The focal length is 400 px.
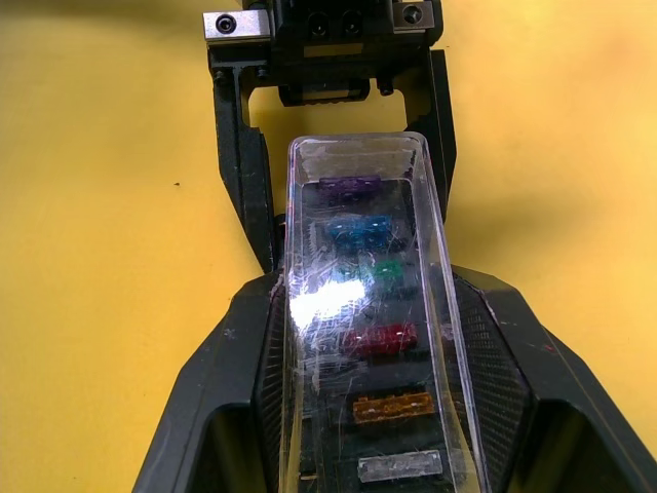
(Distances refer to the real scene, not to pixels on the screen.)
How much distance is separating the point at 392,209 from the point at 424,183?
11 millimetres

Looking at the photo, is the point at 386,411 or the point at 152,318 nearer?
the point at 386,411

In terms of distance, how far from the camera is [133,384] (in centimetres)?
12.3

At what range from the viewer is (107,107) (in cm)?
16.3

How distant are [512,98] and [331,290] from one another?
0.145m

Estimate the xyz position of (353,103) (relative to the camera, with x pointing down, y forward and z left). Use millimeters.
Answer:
(-59, 172, -11)

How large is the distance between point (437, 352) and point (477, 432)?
1.7 cm

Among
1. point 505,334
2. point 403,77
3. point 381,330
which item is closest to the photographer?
point 505,334

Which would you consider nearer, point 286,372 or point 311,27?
point 286,372

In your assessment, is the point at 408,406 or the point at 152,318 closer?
the point at 408,406

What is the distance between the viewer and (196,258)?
13.9 centimetres

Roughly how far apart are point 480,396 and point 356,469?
1.08 inches

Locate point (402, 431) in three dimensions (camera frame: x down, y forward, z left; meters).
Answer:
(0.038, 0.080, -0.015)

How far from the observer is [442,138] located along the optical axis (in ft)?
0.430

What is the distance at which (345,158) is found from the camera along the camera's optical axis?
104mm

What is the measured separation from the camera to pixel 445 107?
0.133 metres

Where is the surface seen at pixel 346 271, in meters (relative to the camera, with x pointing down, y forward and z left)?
(0.007, 0.096, -0.005)

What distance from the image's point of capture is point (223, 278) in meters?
0.137

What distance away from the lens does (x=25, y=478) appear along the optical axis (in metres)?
0.111

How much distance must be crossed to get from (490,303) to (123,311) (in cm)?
11.2

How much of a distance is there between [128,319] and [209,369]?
0.081 meters

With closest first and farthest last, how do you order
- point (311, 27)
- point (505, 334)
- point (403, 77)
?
point (505, 334) → point (311, 27) → point (403, 77)

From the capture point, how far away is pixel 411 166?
0.107 metres
